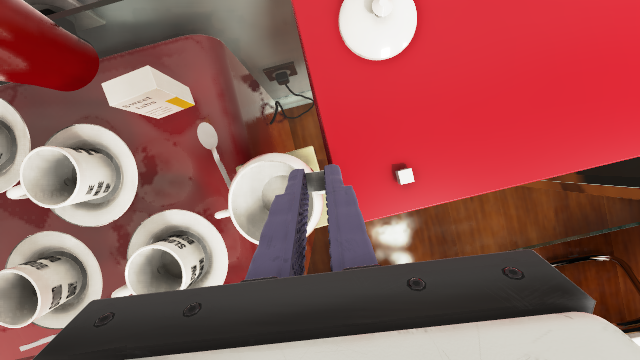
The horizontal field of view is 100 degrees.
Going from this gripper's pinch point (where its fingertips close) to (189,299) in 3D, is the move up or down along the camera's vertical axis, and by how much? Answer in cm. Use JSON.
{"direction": "down", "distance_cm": 3.2}

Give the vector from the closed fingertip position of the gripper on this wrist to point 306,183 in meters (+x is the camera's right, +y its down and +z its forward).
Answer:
(-0.007, 0.002, -0.006)

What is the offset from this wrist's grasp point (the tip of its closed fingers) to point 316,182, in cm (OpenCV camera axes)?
(0.0, 0.1, -0.7)

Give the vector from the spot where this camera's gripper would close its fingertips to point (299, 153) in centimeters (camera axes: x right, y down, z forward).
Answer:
(-2.0, -3.0, 9.0)

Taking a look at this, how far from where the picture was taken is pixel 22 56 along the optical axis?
0.240 meters

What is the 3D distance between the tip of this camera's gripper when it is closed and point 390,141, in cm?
12.9

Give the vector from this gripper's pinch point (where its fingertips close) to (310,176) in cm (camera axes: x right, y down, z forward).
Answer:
(-0.4, -0.4, -0.7)

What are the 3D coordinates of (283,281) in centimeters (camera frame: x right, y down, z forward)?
(-1.0, 2.9, 7.6)

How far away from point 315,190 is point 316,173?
0.042 feet

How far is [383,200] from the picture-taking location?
30.3 centimetres

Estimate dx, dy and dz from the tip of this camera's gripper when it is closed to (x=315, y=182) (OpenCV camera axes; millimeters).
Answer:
(-1, 1, -7)

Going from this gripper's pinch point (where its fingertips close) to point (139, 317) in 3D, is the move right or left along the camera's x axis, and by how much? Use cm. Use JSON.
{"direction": "left", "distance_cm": 4.5}

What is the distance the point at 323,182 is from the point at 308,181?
0.037 ft

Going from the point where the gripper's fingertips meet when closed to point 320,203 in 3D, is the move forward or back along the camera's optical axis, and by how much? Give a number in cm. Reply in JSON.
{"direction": "forward", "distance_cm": 4.3}

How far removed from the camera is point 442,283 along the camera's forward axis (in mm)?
68

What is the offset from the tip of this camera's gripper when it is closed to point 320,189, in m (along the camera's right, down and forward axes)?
(0.003, 0.006, -0.007)

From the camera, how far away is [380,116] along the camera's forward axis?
0.976ft

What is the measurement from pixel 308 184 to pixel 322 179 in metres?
0.011

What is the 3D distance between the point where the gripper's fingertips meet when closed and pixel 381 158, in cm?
11.9

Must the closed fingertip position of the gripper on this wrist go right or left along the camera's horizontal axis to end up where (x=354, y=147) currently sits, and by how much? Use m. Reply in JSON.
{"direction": "right", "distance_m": 0.041}
